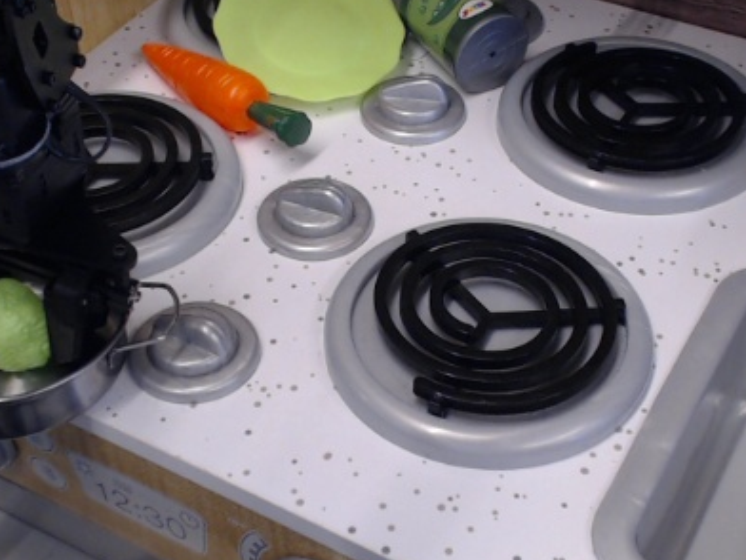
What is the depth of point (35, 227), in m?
0.422
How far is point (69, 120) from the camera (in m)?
0.420
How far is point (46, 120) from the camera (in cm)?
40.0
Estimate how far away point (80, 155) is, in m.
0.438
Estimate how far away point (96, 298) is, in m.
0.439
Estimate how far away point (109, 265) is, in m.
0.420
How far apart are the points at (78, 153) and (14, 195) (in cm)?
4.1
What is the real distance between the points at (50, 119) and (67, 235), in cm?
4.5
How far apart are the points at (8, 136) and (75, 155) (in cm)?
5.1
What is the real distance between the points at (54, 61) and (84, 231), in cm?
7.1
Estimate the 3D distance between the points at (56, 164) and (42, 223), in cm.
2.3
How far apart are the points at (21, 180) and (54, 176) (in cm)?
2.3
